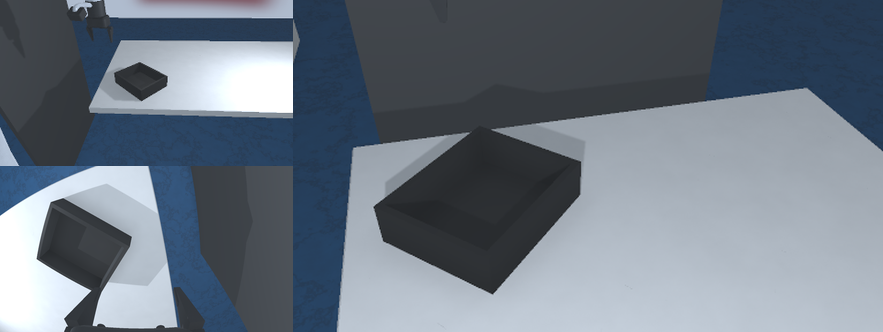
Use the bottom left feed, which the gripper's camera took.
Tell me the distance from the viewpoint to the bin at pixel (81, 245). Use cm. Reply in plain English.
The bin at pixel (81, 245) appears at a camera distance of 32.6 cm.

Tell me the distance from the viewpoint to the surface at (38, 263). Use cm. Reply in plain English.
The surface at (38, 263) appears at a camera distance of 35.1 cm.

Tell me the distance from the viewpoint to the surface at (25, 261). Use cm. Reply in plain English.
The surface at (25, 261) appears at a camera distance of 34.8 cm.

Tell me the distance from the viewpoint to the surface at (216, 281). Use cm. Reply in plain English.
The surface at (216, 281) appears at a camera distance of 135.8 cm.

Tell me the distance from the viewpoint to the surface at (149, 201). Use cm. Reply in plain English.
The surface at (149, 201) appears at a camera distance of 29.0 cm.

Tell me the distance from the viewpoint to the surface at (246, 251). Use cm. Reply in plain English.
The surface at (246, 251) appears at a camera distance of 50.3 cm.

